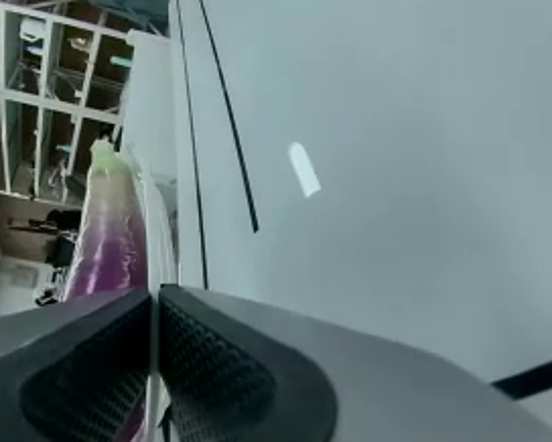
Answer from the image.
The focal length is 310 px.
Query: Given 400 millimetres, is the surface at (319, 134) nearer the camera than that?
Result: yes
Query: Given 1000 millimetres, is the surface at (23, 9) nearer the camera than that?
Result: no
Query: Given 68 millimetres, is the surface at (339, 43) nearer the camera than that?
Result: no
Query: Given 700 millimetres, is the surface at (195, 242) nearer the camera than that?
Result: yes
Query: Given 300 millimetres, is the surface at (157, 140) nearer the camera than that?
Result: no
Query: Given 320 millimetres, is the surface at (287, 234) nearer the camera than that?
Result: yes
